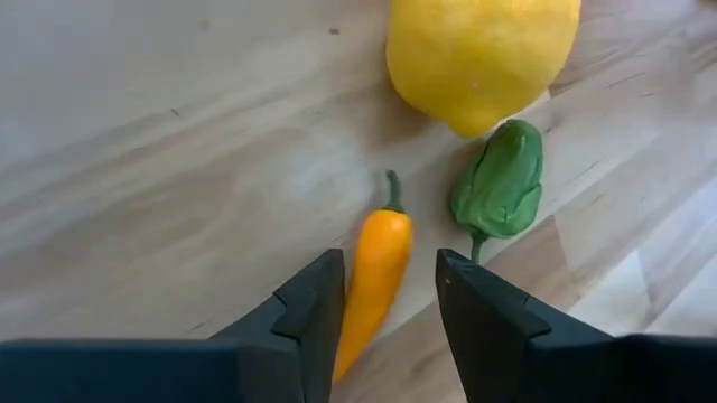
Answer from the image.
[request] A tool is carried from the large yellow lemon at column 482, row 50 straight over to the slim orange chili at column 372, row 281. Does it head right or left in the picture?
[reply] left
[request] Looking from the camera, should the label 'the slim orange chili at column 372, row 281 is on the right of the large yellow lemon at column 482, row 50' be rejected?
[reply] yes
